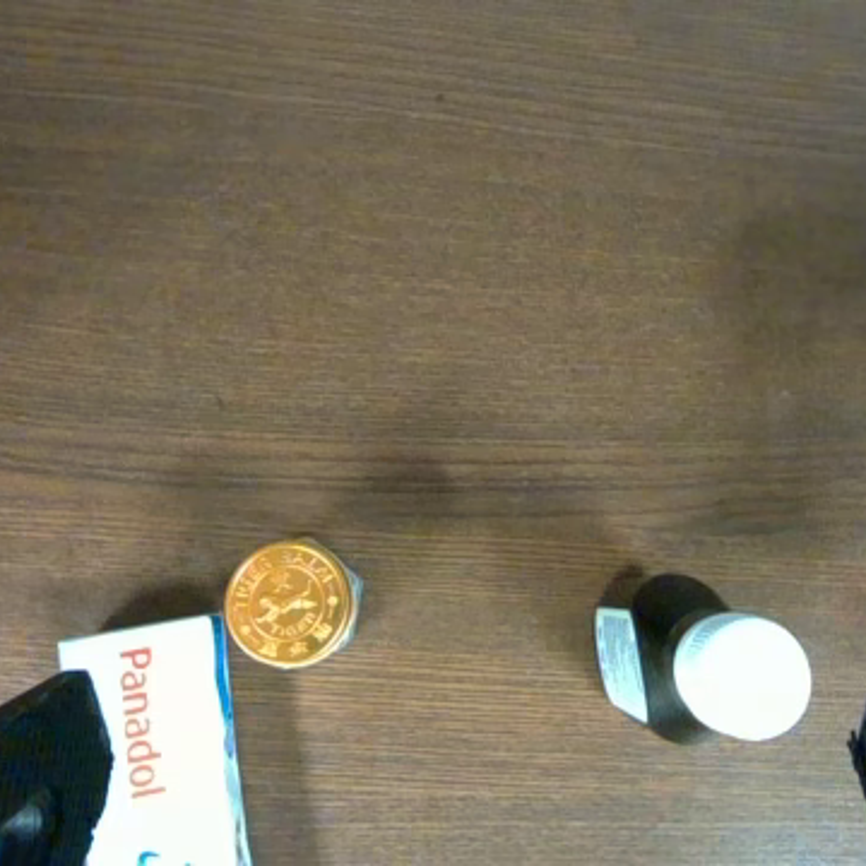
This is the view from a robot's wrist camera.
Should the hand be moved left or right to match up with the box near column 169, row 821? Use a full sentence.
Relative to the end effector, the box near column 169, row 821 falls on the left.
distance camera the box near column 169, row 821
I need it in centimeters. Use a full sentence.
The image puts the box near column 169, row 821 at a depth of 24.8 centimetres.
